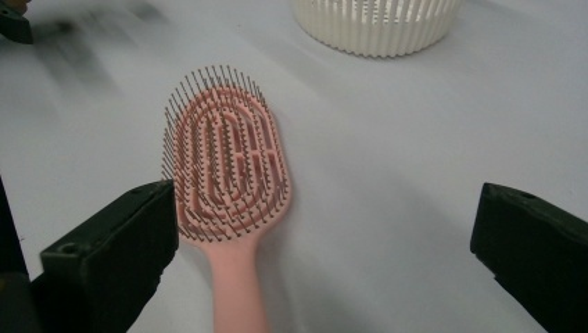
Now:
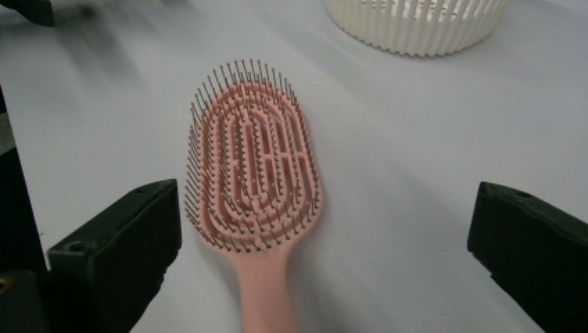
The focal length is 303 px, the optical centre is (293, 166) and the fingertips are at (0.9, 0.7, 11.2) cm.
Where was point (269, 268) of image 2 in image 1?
[239, 255]
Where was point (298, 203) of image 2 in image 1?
[267, 195]
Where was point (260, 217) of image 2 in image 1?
[231, 209]
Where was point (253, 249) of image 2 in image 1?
[224, 238]
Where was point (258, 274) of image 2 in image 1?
[229, 260]
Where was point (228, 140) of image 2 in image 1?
[201, 142]
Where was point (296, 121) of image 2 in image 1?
[266, 121]
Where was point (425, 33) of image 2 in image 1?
[385, 36]
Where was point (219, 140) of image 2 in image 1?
[193, 142]
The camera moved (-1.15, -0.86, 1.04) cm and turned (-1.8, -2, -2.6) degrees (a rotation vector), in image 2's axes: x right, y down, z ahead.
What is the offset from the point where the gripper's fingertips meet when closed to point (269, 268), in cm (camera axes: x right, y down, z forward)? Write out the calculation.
Match in image 1: (239, 255)
Lens distortion: small
Corrected for the turn = (239, 255) rotated by (1.8, 2, 2.6) degrees = (247, 242)
Parallax in y = 242 − 268 = -26 px
Pixels from centre = 242 − 166 = 76 px
Depth = (focal length × move down − pixels from centre × move ahead) / parallax = (303 × (-0.86) − 76 × 1.04) / (-26) = (-260.58 − 79.04) / (-26) = -339.62 / (-26) = 13.1 cm
Right of the camera = (x − centre x) × depth / focal length = (269 − 293) × 13.1 / 303 = -1.0 cm
Down from the camera = (y − centre y) × depth / focal length = (268 − 166) × 13.1 / 303 = 4.4 cm
From the fingertips = (right, down, depth) − fingertips = (-1.0, 4.4, 13.1) − (0.9, 0.7, 11.2) = (-1.9, 3.7, 1.9) cm
Between the fingers? no
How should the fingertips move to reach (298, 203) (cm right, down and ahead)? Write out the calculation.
Match in image 1: (267, 195)
Lens distortion: small
Corrected for the turn = (267, 195) rotated by (1.8, 2, 2.6) degrees = (277, 184)
Parallax in x = 277 − 298 = -21 px
Pixels from centre = 277 − 293 = -16 px
Depth = (focal length × move right − pixels from centre × move ahead) / parallax = (303 × (-1.15) − (-16) × 1.04) / (-21) = (-348.45 − (-16.64)) / (-21) = -331.81 / (-21) = 15.8 cm
Right of the camera = (x − centre x) × depth / focal length = (298 − 293) × 15.8 / 303 = 0.3 cm
Down from the camera = (y − centre y) × depth / focal length = (203 − 166) × 15.8 / 303 = 1.9 cm
From the fingertips = (right, down, depth) − fingertips = (0.3, 1.9, 15.8) − (0.9, 0.7, 11.2) = (-0.6, 1.2, 4.6) cm
Between the fingers? no
